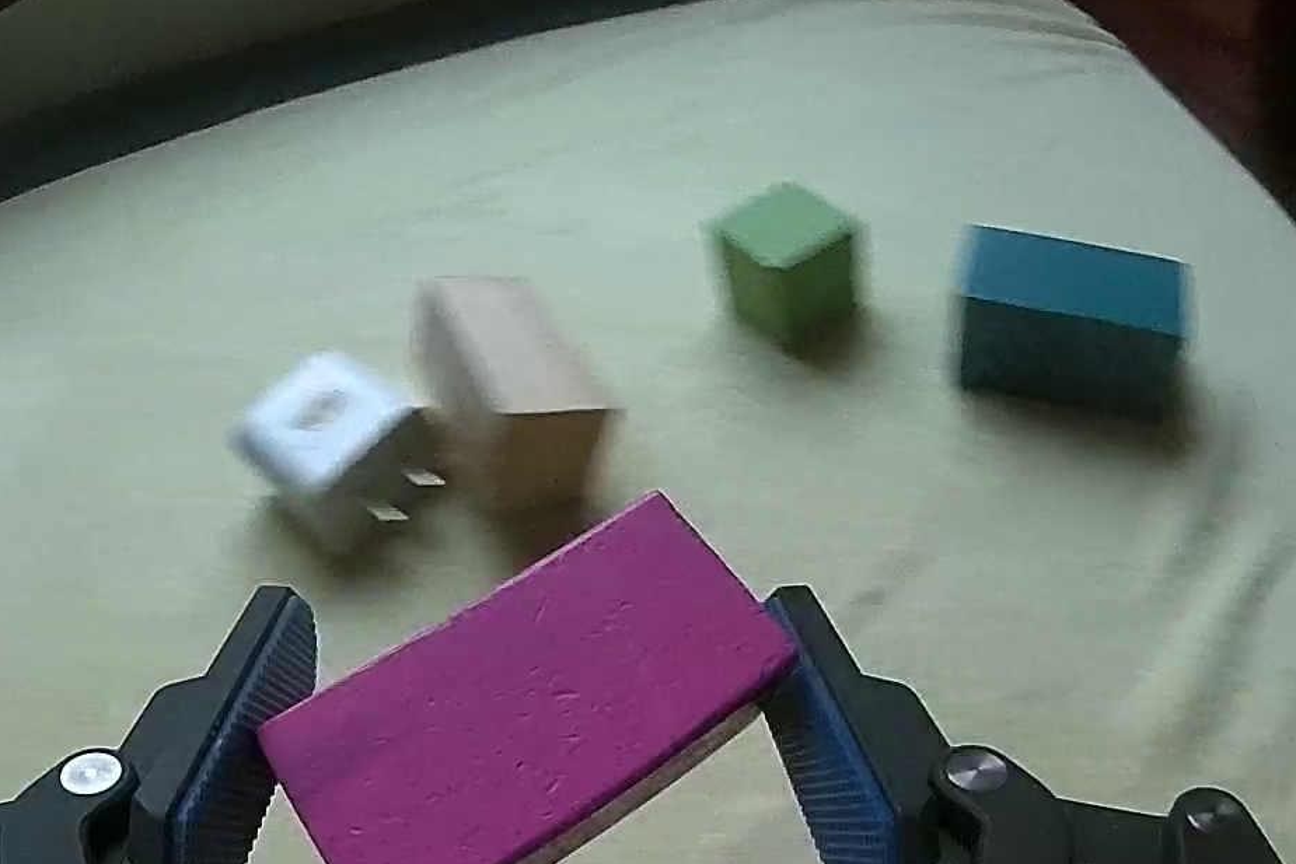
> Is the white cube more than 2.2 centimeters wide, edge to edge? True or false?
True
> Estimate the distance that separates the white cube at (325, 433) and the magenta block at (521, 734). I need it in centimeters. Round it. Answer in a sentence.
Between the white cube and the magenta block, the distance is 12 centimeters.
